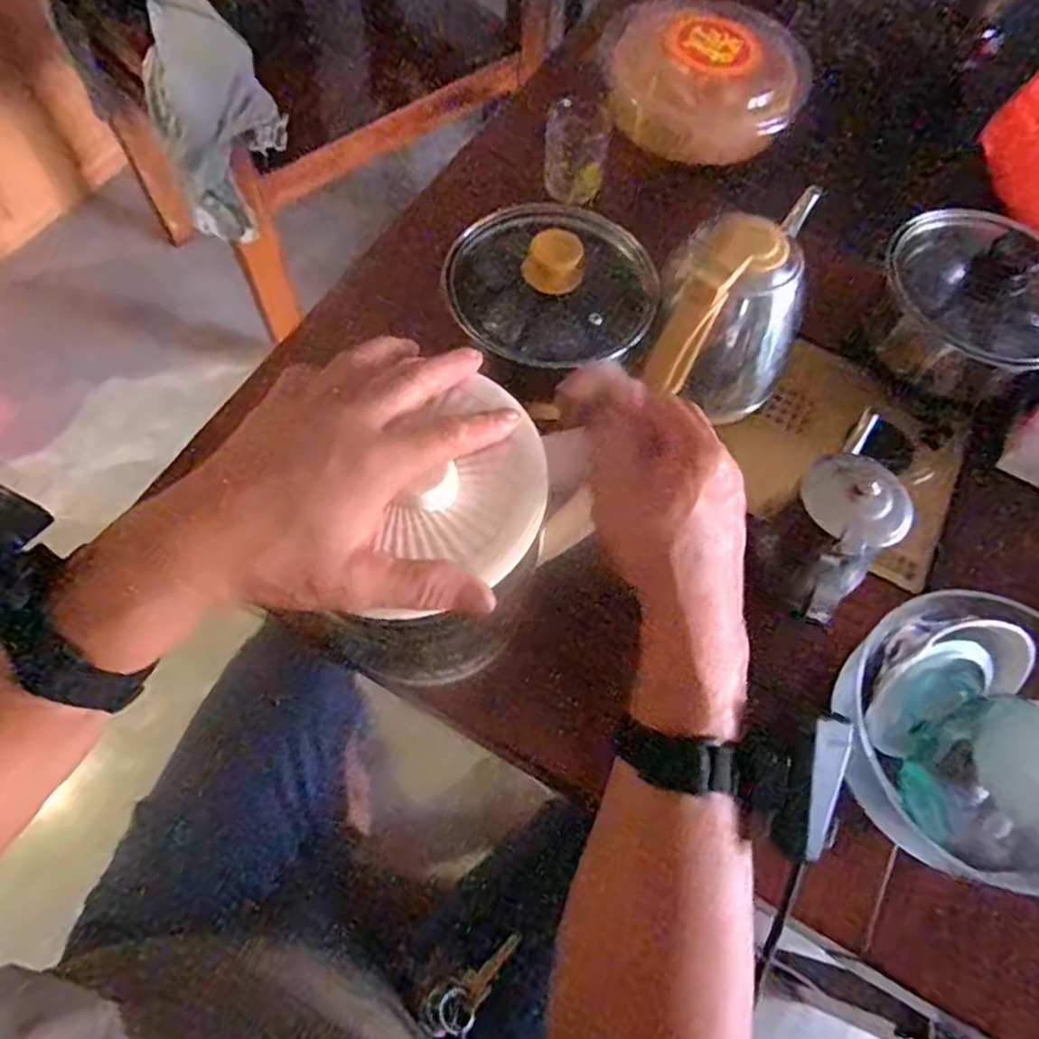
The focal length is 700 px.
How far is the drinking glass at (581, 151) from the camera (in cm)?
67.6
